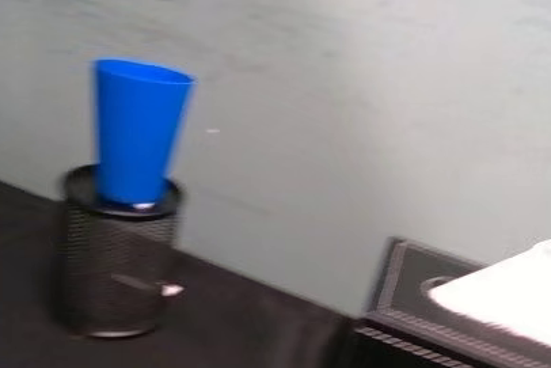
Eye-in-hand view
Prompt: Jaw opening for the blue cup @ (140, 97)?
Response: The blue cup @ (140, 97): about 4.8 centimetres.

